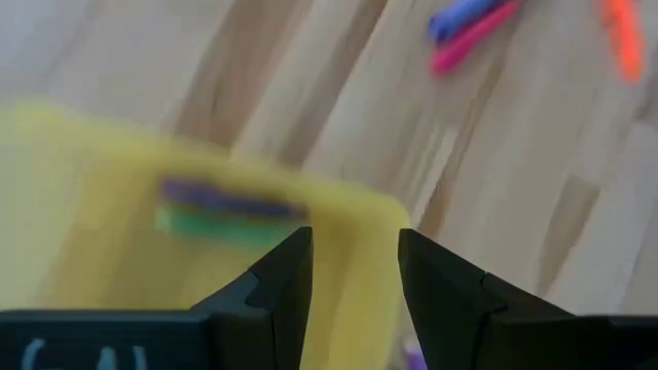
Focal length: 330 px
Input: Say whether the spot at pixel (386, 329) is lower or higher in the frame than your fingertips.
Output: Lower.
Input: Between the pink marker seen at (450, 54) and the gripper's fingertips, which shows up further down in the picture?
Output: The gripper's fingertips.
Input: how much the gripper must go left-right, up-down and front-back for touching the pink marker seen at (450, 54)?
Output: 7.5cm to the right / 6.4cm up / 15.9cm forward.
